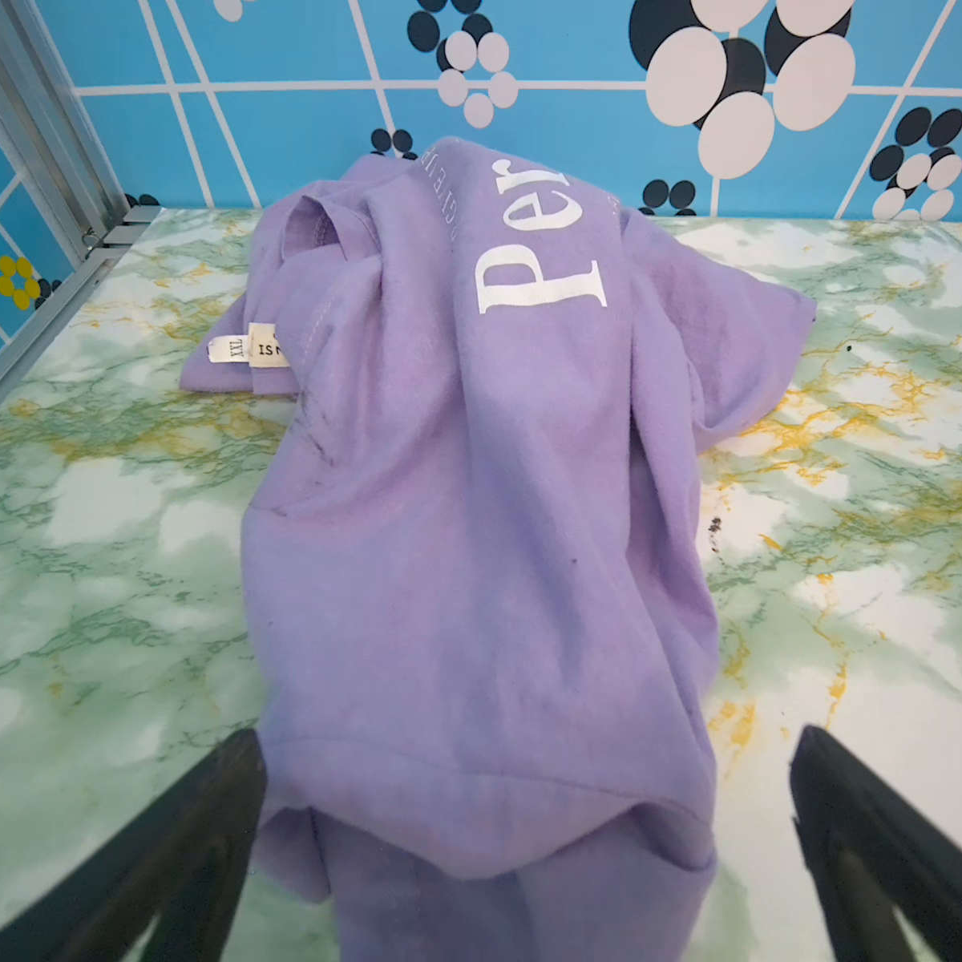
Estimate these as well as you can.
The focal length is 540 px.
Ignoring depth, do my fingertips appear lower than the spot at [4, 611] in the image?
yes
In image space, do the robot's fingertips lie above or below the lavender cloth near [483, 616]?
below
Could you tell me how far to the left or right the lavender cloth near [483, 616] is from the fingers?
0.9 centimeters left
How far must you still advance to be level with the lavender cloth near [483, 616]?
around 4.2 centimeters
